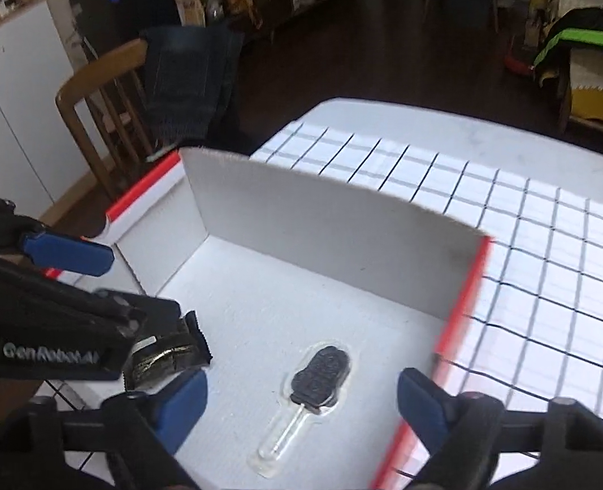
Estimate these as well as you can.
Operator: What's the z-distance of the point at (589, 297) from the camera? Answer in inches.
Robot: Looks like 12.5 inches.
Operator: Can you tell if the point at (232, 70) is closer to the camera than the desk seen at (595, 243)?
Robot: No.
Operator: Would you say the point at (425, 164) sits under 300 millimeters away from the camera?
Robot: No.
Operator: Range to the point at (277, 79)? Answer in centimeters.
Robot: Looks like 235.1 centimeters.
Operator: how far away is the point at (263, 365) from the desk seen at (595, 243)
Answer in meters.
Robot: About 0.350 meters.
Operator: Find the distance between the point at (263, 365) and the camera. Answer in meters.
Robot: About 0.325 meters.
